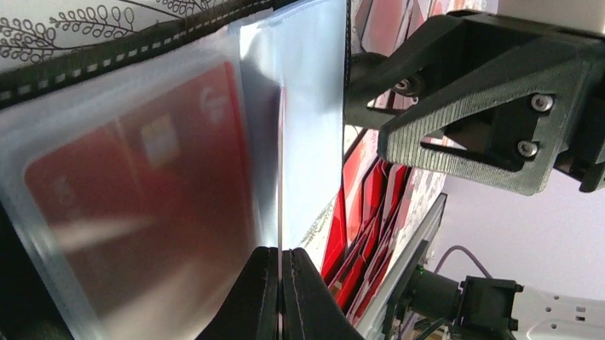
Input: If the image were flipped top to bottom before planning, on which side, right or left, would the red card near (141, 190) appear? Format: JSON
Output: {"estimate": "left"}
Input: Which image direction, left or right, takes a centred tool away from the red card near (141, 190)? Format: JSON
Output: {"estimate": "right"}
